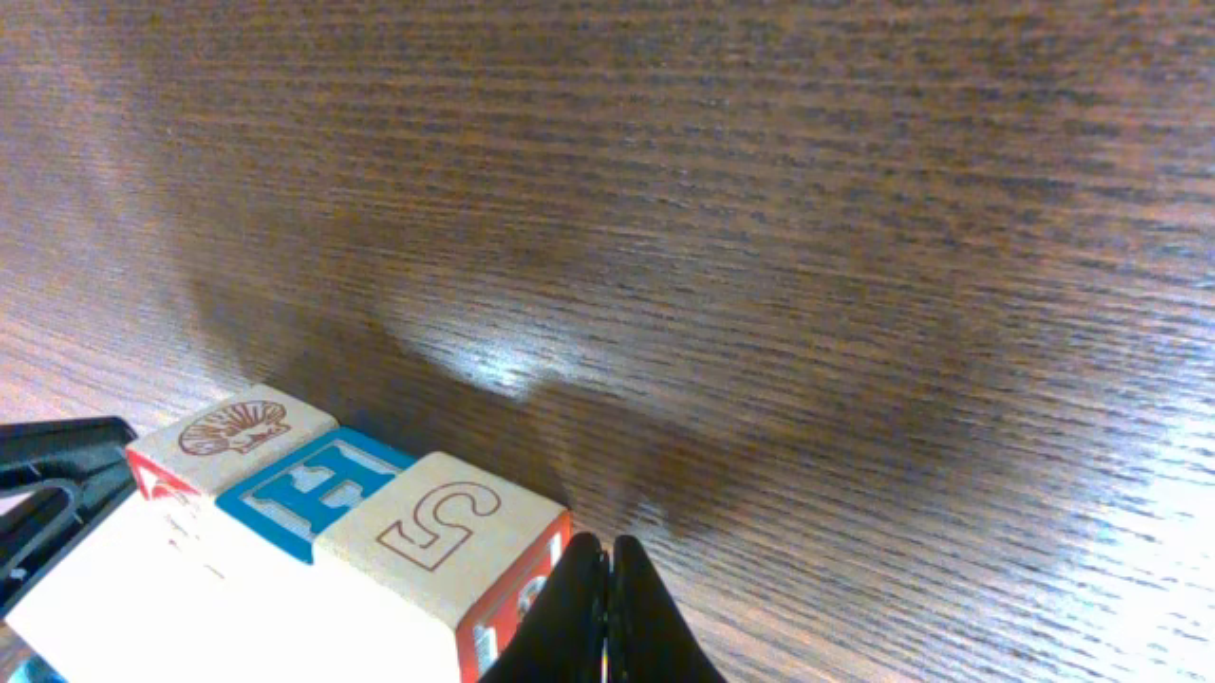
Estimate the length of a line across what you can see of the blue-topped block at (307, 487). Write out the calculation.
Real size ≈ 2.9 cm
Edges: (260, 533), (362, 435)
Size in pixels = sqrt((362 - 260)^2 + (533 - 435)^2) = 141 px
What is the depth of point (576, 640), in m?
0.063
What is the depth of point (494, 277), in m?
0.097
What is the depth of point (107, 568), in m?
0.303
